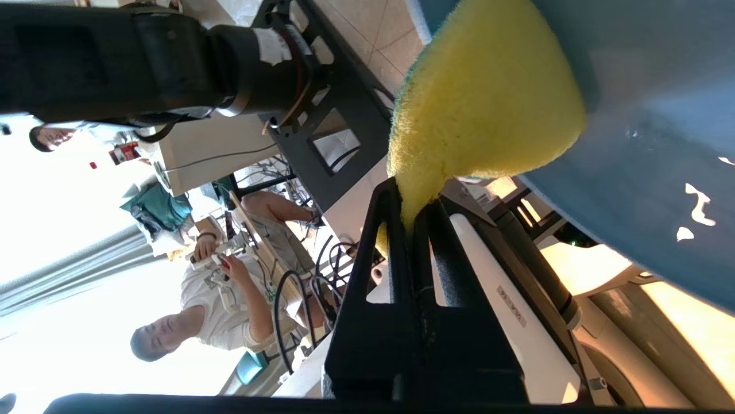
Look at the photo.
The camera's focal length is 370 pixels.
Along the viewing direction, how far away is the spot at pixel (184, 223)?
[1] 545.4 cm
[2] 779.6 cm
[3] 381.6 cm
3
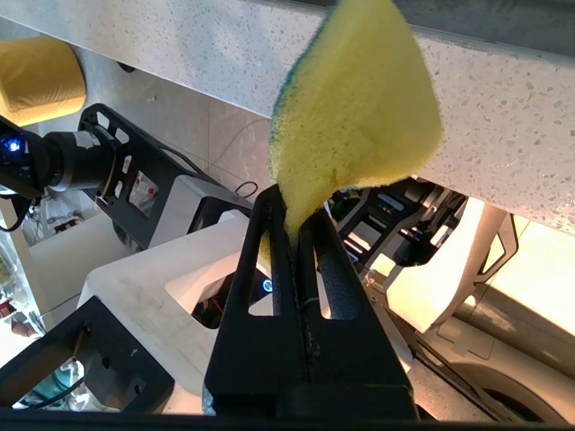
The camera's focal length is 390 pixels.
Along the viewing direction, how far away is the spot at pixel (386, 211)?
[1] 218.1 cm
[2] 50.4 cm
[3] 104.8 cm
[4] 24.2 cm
3
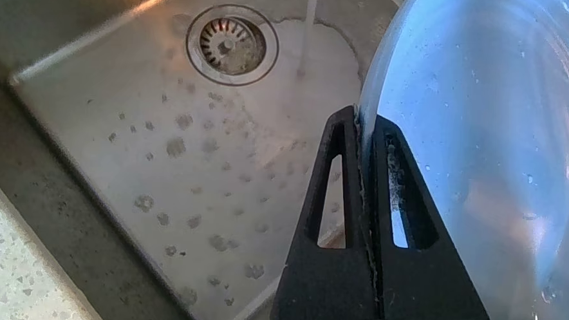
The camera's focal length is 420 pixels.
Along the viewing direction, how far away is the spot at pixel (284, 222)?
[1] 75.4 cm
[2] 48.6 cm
2
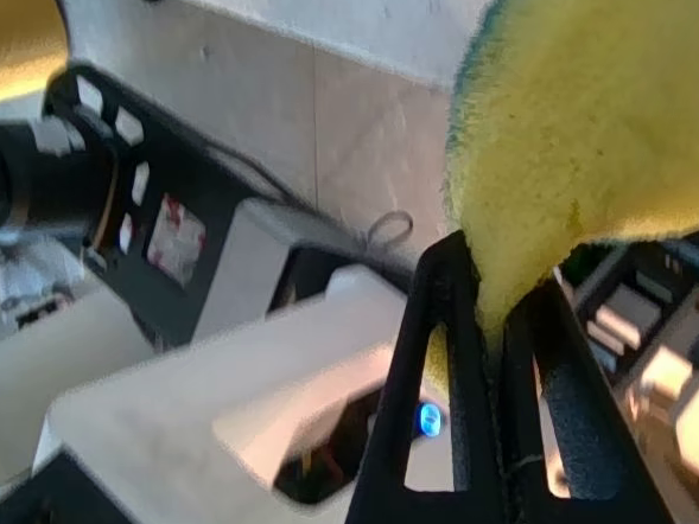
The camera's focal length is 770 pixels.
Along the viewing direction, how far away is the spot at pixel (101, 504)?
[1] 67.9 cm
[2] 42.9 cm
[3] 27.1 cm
3
